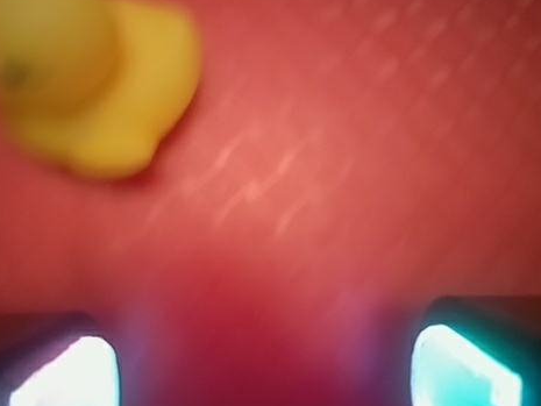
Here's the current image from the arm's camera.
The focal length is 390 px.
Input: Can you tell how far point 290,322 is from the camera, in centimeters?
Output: 8.7 cm
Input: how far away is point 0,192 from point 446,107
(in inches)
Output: 4.3 in
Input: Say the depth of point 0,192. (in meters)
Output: 0.085 m
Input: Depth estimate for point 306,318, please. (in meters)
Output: 0.088 m
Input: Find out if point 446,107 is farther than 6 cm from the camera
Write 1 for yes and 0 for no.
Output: 1
